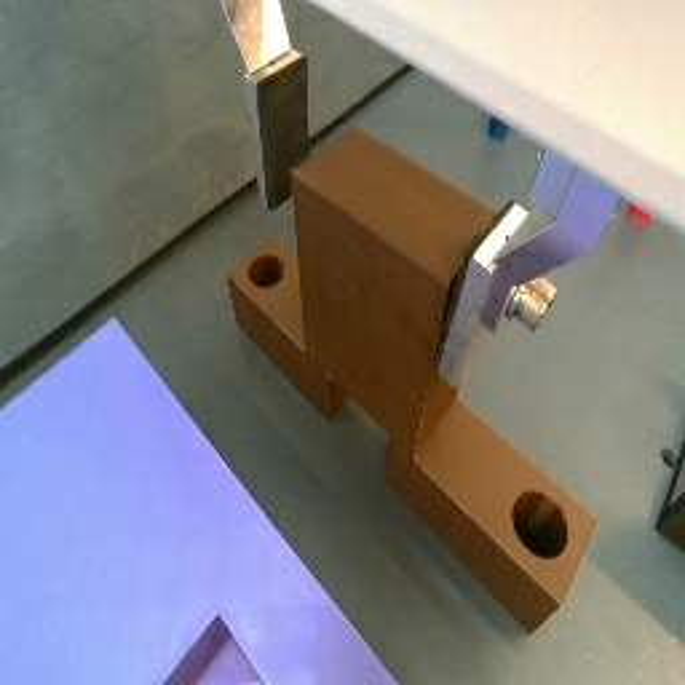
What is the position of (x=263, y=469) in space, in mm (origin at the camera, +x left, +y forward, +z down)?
(33, 196, 44)

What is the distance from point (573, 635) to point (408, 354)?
4.28 inches

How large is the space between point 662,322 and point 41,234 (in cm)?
34.6

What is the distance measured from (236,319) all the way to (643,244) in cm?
25.7

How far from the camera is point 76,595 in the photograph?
0.386 ft

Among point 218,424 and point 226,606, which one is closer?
point 226,606

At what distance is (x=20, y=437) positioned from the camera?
0.143 metres

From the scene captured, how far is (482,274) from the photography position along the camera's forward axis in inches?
4.22

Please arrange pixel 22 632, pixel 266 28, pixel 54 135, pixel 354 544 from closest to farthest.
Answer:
pixel 22 632 → pixel 266 28 → pixel 354 544 → pixel 54 135

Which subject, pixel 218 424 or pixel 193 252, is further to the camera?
pixel 193 252

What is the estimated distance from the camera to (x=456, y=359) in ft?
0.407

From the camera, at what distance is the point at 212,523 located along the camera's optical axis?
127mm

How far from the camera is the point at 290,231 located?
279mm

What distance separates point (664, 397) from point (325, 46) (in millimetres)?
290

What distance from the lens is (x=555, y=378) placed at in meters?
0.217

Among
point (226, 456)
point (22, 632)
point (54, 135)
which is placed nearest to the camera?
point (22, 632)

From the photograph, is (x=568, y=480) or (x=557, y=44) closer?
(x=557, y=44)

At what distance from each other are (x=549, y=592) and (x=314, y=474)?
100 mm

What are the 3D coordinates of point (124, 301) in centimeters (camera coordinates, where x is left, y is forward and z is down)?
(12.7, 25.1, -2.0)

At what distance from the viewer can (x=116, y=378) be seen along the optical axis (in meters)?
0.154

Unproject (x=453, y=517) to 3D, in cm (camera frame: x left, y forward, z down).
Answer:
(-4.5, 15.8, 4.9)

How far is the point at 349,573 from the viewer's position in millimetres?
172

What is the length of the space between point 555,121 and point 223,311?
0.209 meters
